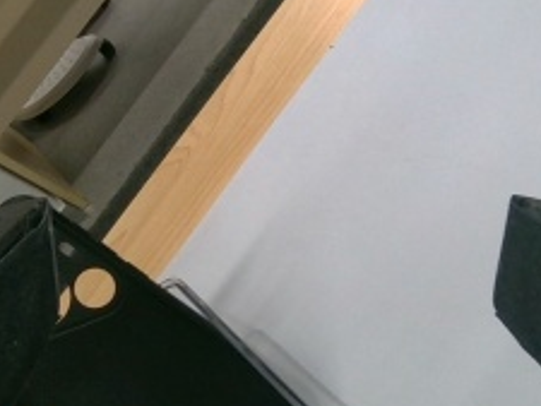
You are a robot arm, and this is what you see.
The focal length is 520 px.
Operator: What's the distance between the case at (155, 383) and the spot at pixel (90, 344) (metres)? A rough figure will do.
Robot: 0.03
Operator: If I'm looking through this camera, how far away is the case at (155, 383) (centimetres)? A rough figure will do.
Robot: 22
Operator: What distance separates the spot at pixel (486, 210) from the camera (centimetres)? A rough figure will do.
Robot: 25
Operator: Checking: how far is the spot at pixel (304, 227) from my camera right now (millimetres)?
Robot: 298
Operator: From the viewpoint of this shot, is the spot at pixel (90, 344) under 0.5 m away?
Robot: yes
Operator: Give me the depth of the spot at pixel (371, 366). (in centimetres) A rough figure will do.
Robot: 25
